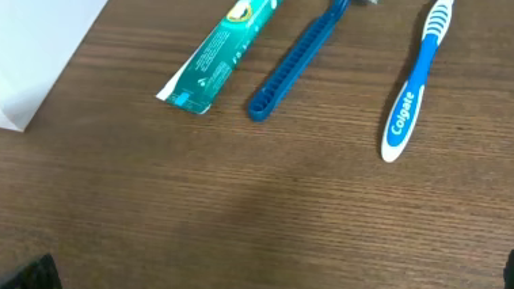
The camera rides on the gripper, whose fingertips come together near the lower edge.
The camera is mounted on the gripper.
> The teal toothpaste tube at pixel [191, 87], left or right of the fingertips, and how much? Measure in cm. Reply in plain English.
The TCP must translate sideways to align with the teal toothpaste tube at pixel [191, 87], by 4.6 cm to the left.
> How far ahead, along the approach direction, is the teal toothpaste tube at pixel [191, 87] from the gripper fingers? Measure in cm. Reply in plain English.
Along the gripper's pointing direction, the teal toothpaste tube at pixel [191, 87] lies ahead of the fingertips by 16.0 cm.
